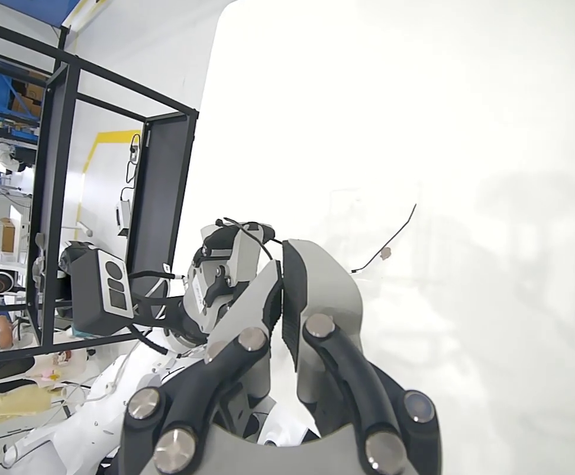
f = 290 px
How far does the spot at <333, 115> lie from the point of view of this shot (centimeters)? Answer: It's 36.1cm away.
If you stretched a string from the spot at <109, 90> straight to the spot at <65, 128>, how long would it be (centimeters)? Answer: Straight line: 259.1cm.
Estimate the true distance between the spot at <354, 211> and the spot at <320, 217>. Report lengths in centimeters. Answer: Around 4.7cm.
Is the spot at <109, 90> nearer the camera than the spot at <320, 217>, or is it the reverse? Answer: Pretty sure it's the spot at <320, 217>.
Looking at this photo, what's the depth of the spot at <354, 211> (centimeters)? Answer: The depth is 33.4cm.
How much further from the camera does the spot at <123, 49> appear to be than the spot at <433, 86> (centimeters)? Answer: Around 237.3cm deeper.
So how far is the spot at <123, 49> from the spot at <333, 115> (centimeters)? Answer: It comes to 328.3cm.
